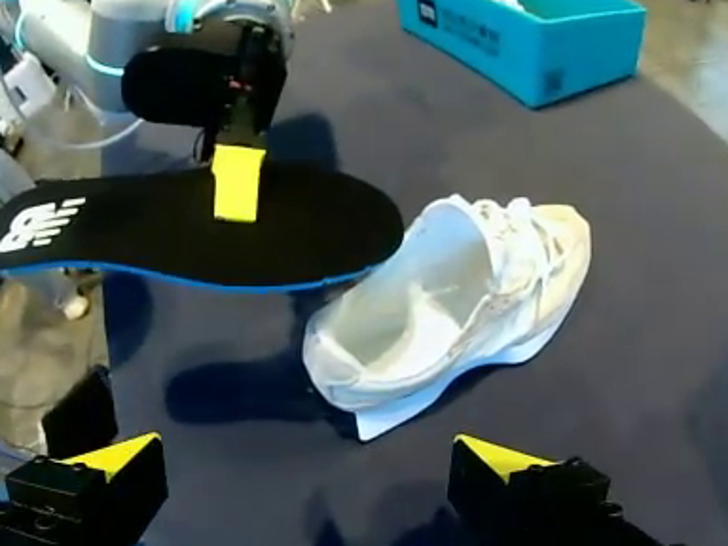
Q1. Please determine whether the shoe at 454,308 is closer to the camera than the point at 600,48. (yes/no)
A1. Yes.

